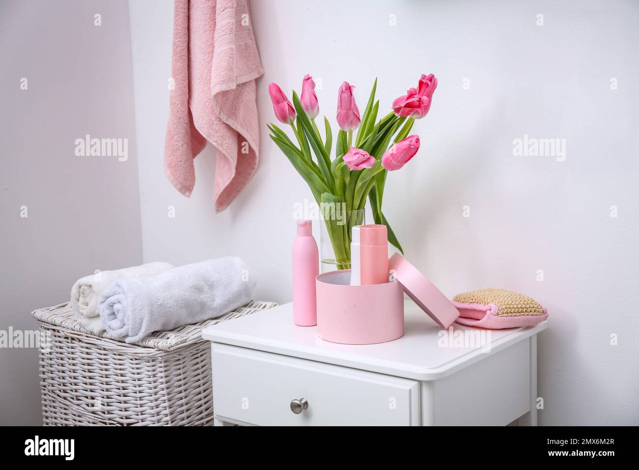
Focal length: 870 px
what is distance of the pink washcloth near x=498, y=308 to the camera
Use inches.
roughly 62.2 in

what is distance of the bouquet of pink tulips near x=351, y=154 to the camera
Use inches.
roughly 62.0 in

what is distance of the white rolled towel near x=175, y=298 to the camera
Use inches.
roughly 72.1 in

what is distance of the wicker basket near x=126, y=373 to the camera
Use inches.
roughly 72.5 in

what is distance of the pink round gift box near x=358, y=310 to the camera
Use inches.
roughly 60.8 in

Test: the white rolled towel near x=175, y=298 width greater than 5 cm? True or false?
true

